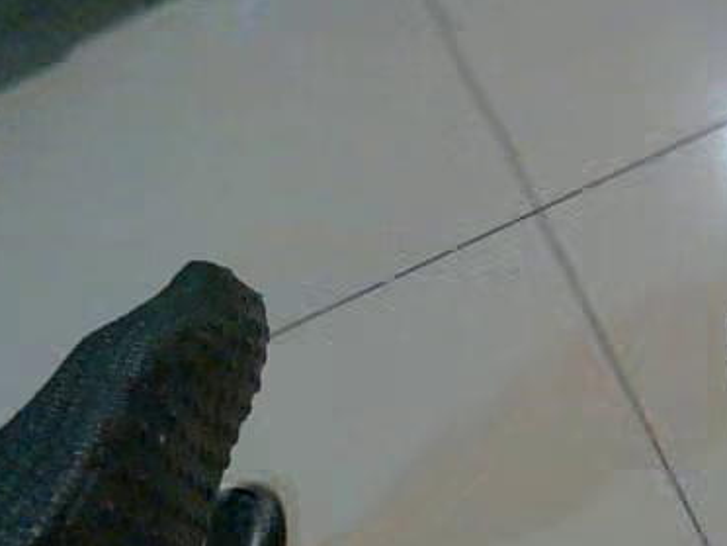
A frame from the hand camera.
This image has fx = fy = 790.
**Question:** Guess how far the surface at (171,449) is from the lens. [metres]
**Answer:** About 0.078 m

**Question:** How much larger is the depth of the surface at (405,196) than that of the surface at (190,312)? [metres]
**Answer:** About 0.627 m

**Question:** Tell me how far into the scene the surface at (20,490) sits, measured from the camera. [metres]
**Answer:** About 0.066 m

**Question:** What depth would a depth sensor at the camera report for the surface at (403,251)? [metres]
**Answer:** About 0.705 m

